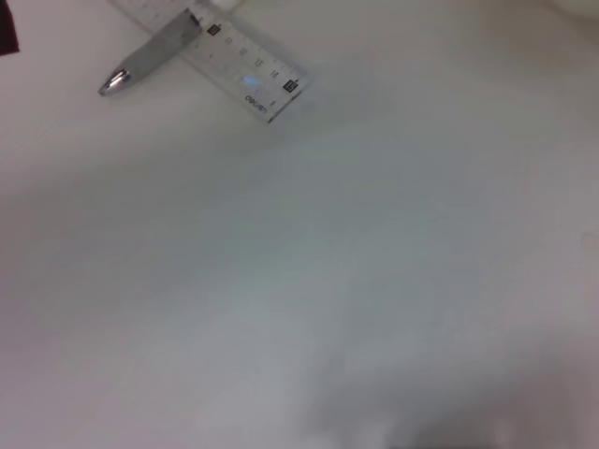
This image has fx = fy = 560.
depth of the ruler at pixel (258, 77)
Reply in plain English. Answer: The ruler at pixel (258, 77) sits about 26.1 centimeters away.
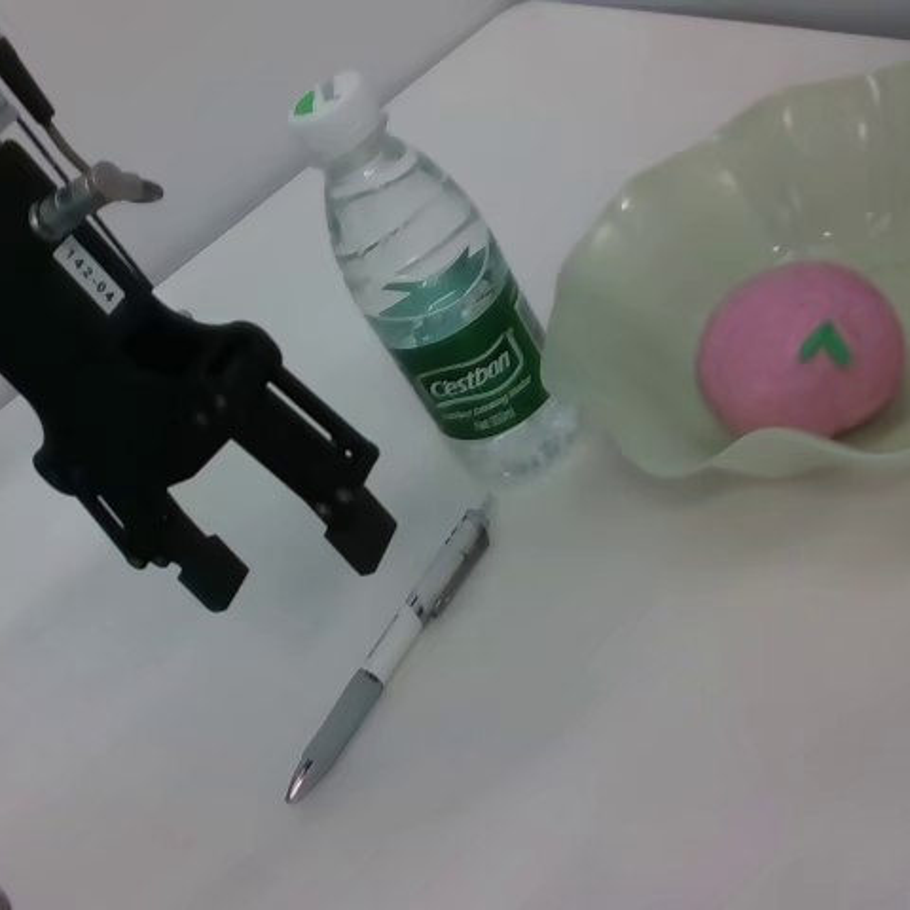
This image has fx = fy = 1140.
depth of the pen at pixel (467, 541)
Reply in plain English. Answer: The pen at pixel (467, 541) sits about 46.4 centimeters away.
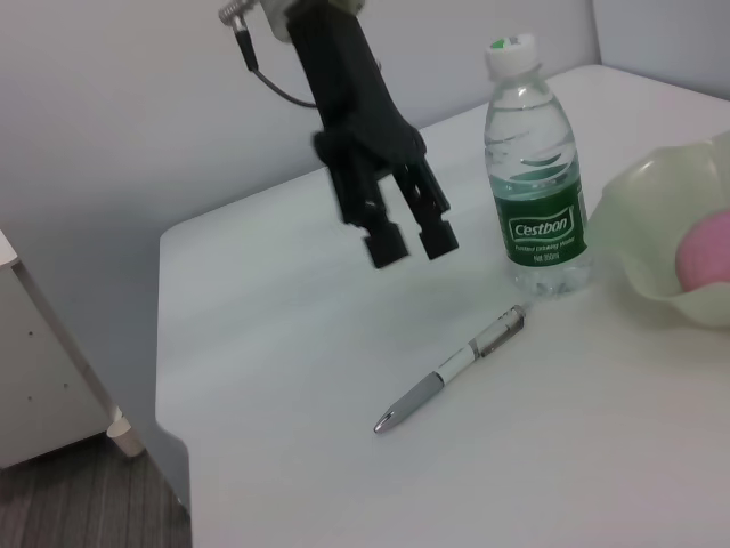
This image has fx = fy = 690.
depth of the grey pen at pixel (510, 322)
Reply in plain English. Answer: The grey pen at pixel (510, 322) sits about 47.0 centimeters away.
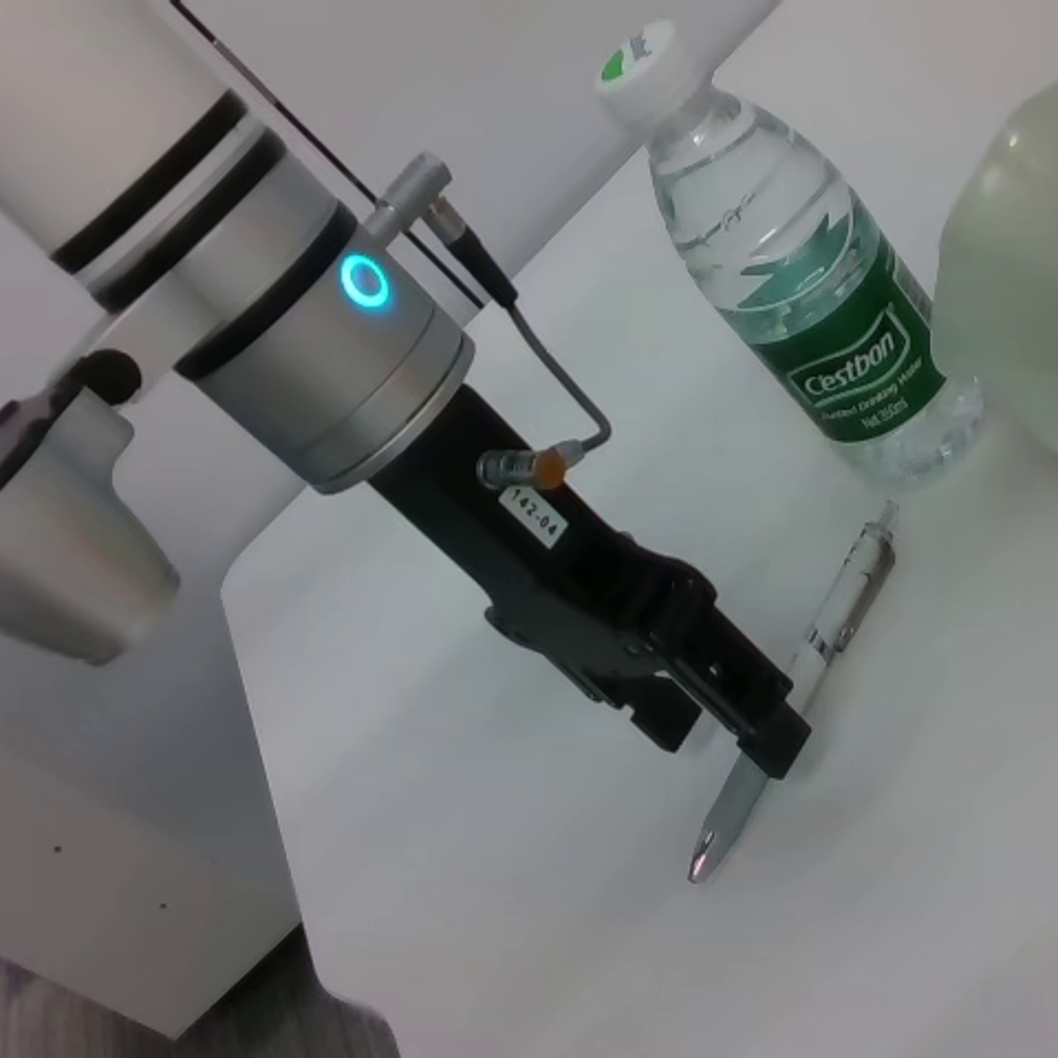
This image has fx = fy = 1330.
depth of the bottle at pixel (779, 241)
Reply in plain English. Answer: The bottle at pixel (779, 241) sits about 42.1 centimeters away.
